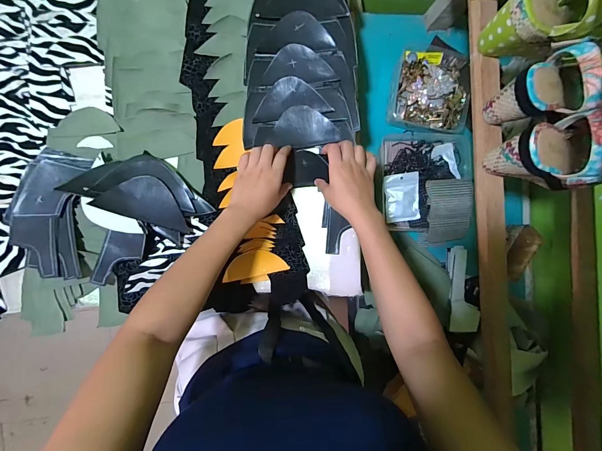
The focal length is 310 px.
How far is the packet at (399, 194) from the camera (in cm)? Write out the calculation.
Opposite edges: (401, 173), (401, 222)
Real span ≈ 9.9 cm
Span in the image = 222 - 173 = 49 px
Depth = focal length × real span / span in the image = 310 × 9.9 / 49 = 62.6 cm
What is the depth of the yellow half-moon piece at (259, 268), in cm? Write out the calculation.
Opposite edges: (224, 274), (289, 267)
Real span ≈ 11.0 cm
Span in the image = √((289 - 224)² + (274 - 267)²) = 65 px
Depth = focal length × real span / span in the image = 310 × 11.0 / 65 = 52.5 cm
